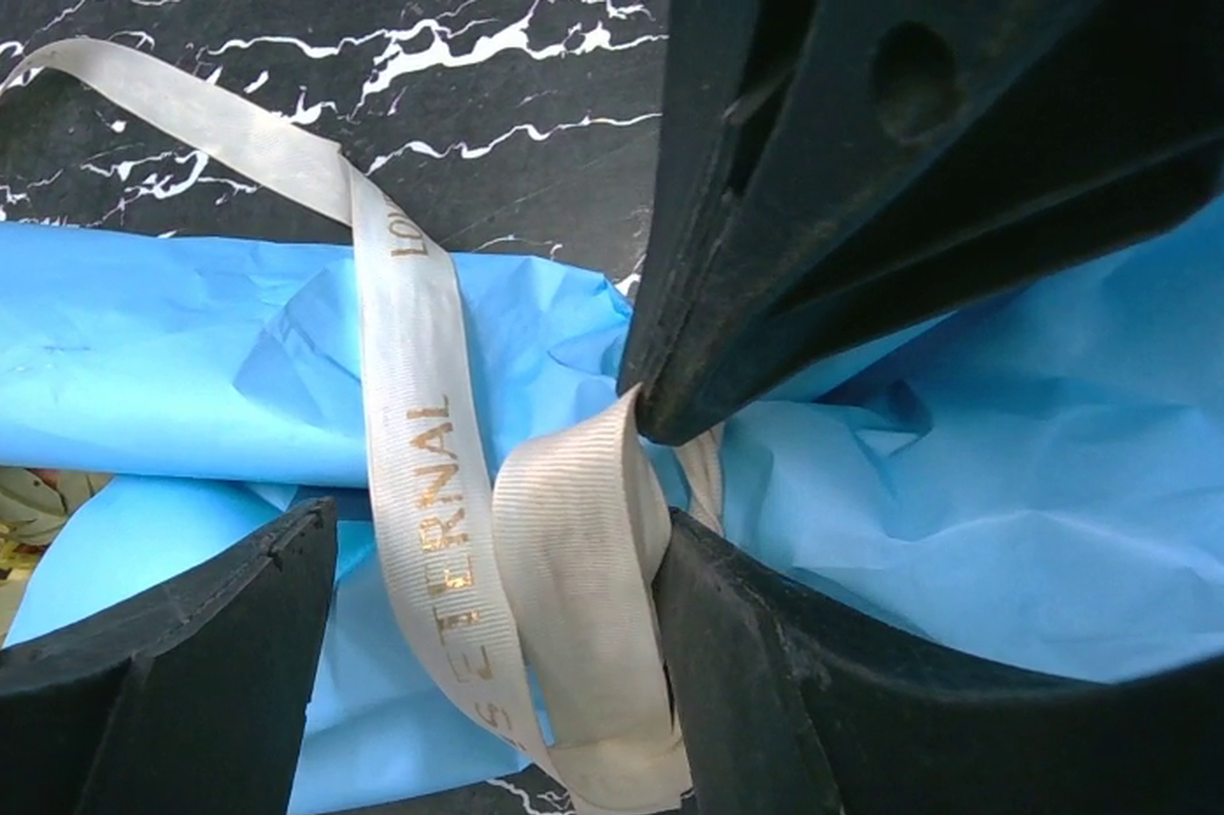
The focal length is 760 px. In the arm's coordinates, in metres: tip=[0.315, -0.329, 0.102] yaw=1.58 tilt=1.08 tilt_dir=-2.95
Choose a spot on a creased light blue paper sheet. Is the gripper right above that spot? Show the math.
Creased light blue paper sheet: at (1009, 491)
Where the gripper would land: (490, 518)
Error right in the picture ≈ 0.089 m
Error up in the picture ≈ 0.003 m
Picture right, in the arm's axes = (cos(yaw), sin(yaw)) = (cos(1.58), sin(1.58)) = (-0.009, 1.000)
Picture up, in the arm's axes = (-sin(yaw), cos(yaw)) = (-1.000, -0.009)
Move = error right × picture right + error up × picture up = 0.089 × (-0.009, 1.000) + 0.003 × (-1.000, -0.009) = (-0.004, 0.089) m
New position = tip + move = (0.315, -0.329) + (-0.004, 0.089) = (0.311, -0.240) m
Distance to move = √((-0.004)² + 0.089²) = 0.089 m
Lined up (within 0.02 m)? 0.089 ≥ 0.02, so no
